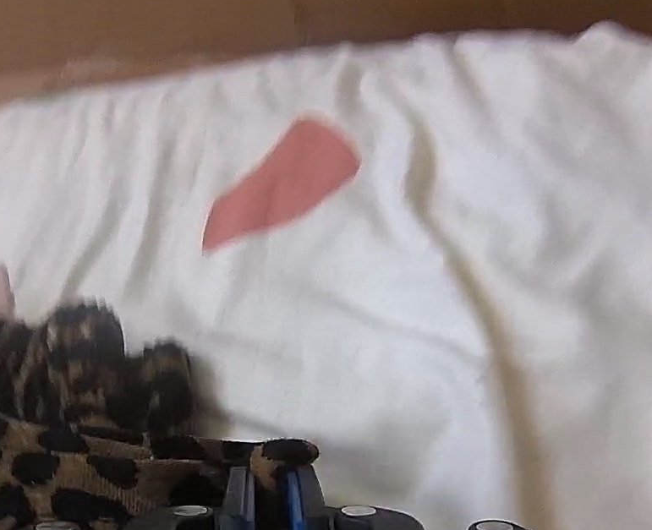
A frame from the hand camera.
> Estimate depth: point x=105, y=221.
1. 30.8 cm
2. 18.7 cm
1.
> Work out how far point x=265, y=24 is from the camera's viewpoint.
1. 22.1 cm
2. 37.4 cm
2.
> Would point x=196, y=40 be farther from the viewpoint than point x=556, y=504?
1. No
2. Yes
2.
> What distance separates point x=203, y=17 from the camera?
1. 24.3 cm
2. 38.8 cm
2.
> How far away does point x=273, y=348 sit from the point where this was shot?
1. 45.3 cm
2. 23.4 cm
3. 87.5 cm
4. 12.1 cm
2.
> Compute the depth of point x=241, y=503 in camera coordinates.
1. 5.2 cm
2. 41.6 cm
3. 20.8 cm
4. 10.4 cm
4.
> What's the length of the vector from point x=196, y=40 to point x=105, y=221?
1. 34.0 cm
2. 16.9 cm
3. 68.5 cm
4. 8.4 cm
2.
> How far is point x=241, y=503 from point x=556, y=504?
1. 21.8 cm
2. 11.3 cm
2.
